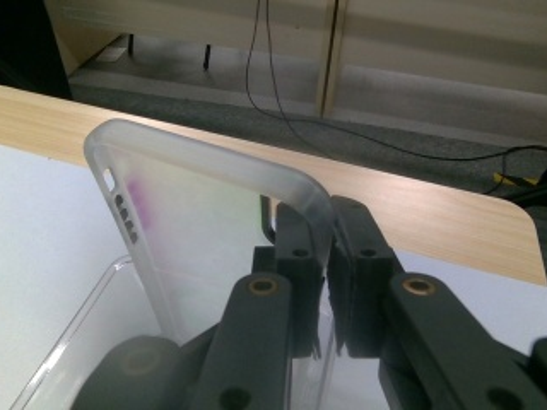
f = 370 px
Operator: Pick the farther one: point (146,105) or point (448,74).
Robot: Point (146,105)
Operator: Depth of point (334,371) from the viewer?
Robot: 0.20 m
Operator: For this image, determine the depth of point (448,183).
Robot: 1.32 m
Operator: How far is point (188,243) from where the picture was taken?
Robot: 0.12 m
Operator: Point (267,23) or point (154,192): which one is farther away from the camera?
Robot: Point (267,23)
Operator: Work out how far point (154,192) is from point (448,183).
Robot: 1.40 m
